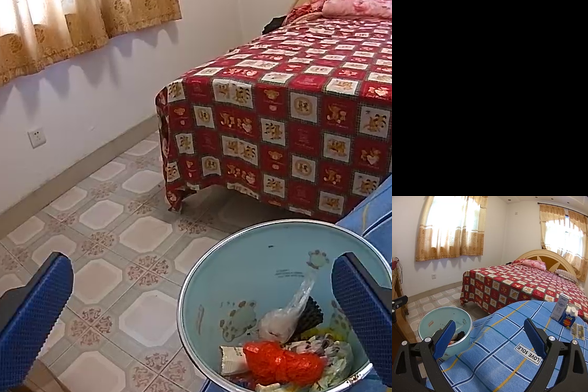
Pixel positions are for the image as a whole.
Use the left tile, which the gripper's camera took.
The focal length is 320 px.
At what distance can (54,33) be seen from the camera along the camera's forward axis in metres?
1.32

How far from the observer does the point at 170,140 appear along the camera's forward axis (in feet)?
3.82

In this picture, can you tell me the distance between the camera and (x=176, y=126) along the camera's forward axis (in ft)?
3.70

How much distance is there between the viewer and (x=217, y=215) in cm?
134.0

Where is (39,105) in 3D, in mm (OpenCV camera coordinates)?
(-794, -445, 1459)

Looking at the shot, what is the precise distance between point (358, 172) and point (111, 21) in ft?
4.75

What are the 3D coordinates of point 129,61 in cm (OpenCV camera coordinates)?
(-41.4, -82.1, 184.4)

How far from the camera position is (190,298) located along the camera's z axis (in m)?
0.33

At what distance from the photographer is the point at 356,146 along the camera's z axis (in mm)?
777

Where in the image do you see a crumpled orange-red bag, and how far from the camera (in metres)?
(282, 364), 0.307 metres

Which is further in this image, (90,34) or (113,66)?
(113,66)

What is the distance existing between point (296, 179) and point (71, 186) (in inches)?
50.06

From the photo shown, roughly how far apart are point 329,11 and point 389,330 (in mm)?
2300

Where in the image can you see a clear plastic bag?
(287, 312)

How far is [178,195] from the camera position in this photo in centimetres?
134.1

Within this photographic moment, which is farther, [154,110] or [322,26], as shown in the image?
[154,110]

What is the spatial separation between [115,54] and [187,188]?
104.2 cm

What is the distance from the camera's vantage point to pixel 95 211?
59.61 inches

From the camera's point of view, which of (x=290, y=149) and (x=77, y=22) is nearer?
(x=290, y=149)
